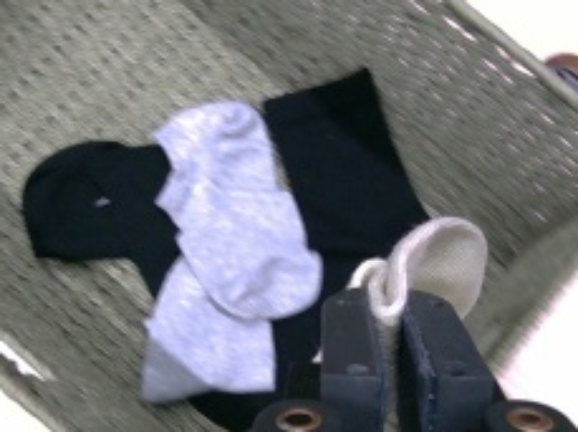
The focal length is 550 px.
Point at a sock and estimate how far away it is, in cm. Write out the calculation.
Location: (256, 266)
Edges: (188, 109), (274, 317)
Span in pixels = √((274 - 188)² + (317 - 109)²) = 225 px
True span ≈ 13.8 cm
Distance from the camera = focal length · true span / span in pixels = 550 · 13.8 / 225 = 33.7 cm
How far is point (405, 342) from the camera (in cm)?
10.2
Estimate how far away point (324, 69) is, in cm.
35.7
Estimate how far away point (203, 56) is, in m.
0.36
